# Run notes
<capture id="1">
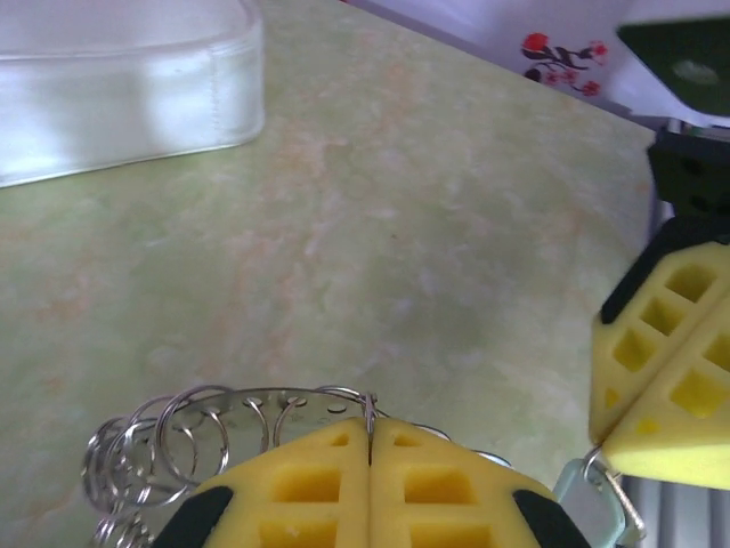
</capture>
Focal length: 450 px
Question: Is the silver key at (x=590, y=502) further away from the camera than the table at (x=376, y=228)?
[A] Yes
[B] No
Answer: B

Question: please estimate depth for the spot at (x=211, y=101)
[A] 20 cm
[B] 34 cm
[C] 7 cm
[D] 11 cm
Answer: B

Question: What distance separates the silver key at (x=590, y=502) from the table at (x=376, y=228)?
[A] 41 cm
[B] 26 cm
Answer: B

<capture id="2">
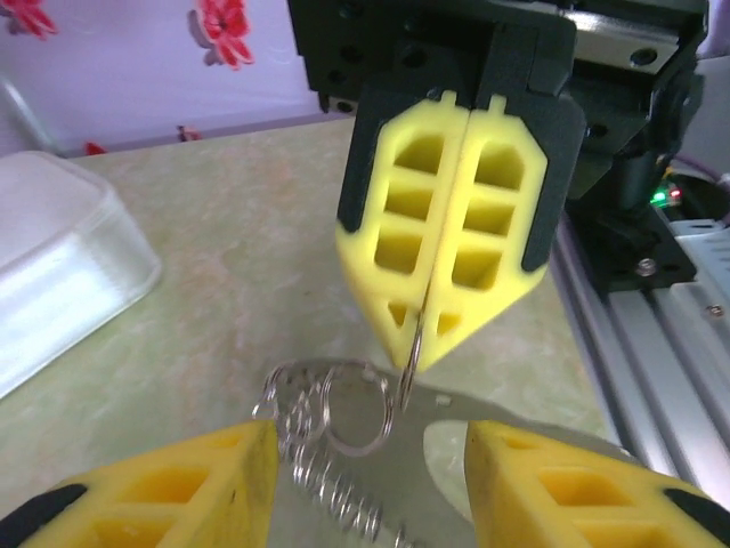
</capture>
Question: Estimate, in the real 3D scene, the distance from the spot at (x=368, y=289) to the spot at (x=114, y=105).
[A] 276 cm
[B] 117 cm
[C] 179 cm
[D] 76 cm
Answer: D

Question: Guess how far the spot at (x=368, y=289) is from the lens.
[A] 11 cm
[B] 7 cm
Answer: A

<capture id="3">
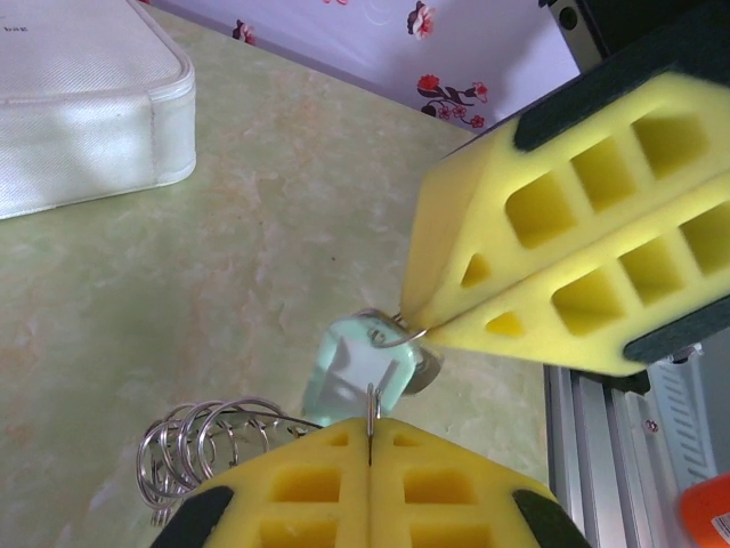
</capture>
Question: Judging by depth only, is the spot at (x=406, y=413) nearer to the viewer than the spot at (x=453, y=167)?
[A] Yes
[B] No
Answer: B

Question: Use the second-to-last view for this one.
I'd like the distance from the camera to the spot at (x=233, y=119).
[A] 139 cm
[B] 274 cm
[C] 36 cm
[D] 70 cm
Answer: D

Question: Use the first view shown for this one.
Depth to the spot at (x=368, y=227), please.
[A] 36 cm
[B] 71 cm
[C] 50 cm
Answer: A

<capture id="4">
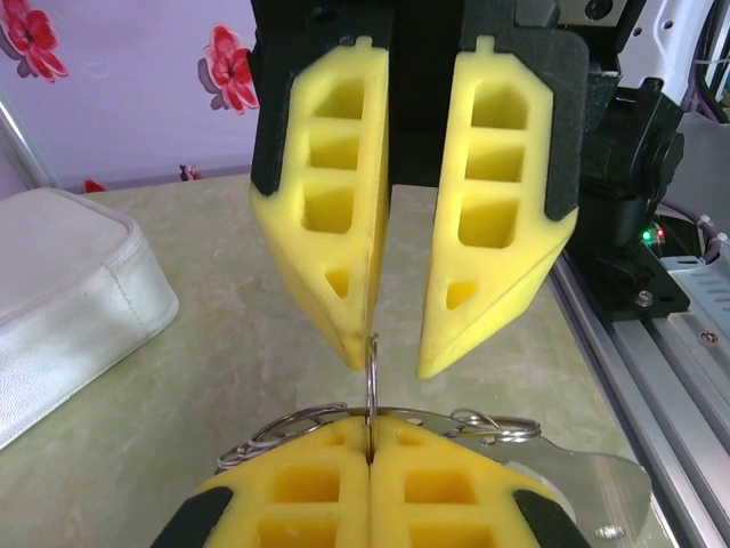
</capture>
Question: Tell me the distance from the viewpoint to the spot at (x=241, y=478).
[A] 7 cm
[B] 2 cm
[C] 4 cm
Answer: A

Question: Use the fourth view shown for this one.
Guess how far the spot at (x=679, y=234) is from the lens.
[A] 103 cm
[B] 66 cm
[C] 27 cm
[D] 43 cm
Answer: D

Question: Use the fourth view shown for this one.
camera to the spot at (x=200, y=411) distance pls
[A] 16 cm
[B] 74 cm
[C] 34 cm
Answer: C

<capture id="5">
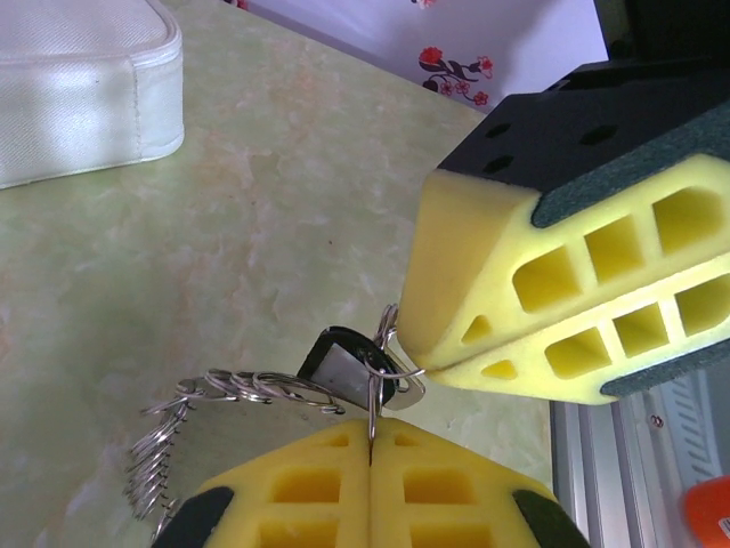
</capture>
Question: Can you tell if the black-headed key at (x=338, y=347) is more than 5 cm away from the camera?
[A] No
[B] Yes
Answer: B

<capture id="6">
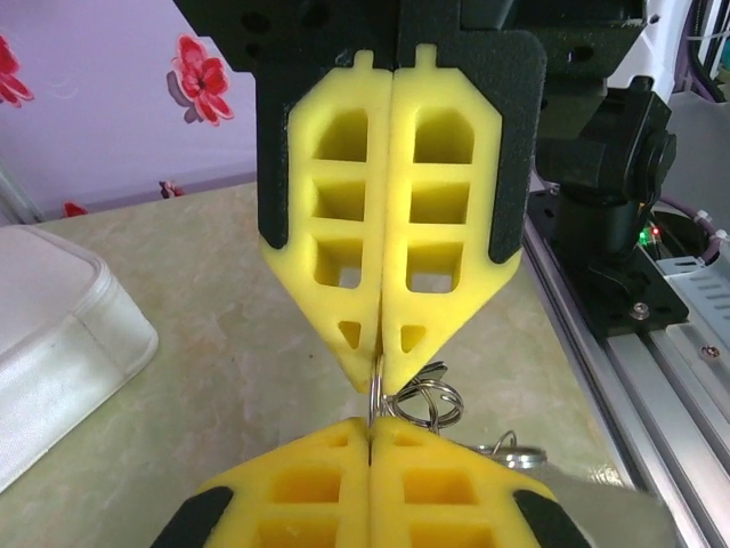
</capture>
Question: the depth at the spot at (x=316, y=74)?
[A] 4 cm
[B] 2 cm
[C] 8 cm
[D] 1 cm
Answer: C

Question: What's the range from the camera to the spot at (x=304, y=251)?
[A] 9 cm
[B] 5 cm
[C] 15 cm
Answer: A

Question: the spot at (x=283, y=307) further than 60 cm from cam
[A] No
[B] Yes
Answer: A

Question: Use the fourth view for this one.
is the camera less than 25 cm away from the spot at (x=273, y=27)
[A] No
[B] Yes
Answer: B

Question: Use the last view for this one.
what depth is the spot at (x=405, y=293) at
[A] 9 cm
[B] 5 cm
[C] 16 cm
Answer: A

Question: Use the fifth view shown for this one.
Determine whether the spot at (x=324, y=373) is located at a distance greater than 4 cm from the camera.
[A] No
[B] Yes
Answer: B

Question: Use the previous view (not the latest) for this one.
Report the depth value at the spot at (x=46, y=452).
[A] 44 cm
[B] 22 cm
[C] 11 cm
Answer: B

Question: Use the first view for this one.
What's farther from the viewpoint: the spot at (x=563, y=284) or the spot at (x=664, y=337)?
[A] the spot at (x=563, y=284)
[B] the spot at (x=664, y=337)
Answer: A

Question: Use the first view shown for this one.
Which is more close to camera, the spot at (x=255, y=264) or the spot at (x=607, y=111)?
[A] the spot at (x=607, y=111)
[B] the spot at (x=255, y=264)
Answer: B

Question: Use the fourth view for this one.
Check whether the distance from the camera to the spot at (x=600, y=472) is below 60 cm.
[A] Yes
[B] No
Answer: A

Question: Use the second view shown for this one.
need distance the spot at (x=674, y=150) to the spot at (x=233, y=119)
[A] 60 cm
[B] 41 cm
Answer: A

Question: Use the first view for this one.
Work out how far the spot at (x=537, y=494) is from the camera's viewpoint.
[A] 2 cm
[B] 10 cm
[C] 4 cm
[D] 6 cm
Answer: D

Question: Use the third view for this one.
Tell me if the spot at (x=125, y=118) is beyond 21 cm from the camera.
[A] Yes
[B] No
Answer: A

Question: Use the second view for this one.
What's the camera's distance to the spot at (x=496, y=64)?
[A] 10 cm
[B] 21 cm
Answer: A

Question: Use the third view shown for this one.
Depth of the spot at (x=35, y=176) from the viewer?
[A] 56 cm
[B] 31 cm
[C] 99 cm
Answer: B

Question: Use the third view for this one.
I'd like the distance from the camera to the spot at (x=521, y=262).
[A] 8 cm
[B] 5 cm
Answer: A

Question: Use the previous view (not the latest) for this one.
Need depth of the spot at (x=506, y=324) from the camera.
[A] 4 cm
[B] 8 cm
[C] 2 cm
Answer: B

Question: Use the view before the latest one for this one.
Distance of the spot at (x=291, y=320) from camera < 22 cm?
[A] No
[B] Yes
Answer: A

